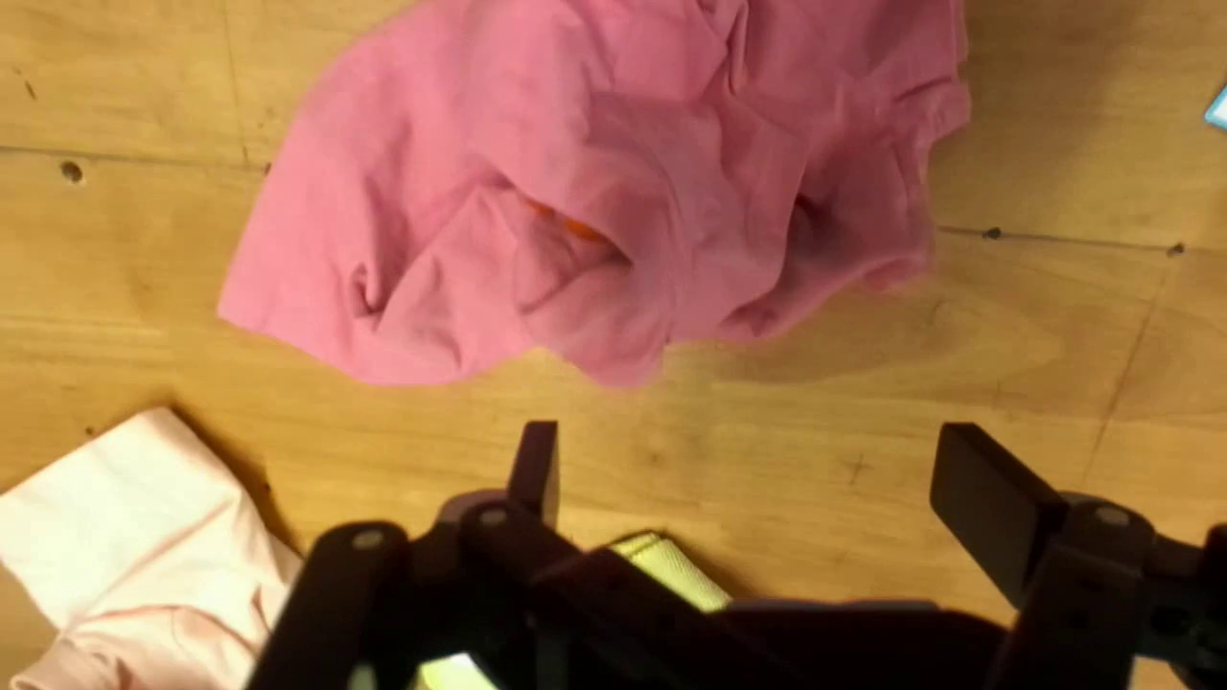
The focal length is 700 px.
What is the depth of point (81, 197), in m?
0.308
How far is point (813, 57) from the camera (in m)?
0.239
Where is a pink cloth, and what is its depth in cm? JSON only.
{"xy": [717, 127], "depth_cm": 24.1}
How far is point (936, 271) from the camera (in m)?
0.283
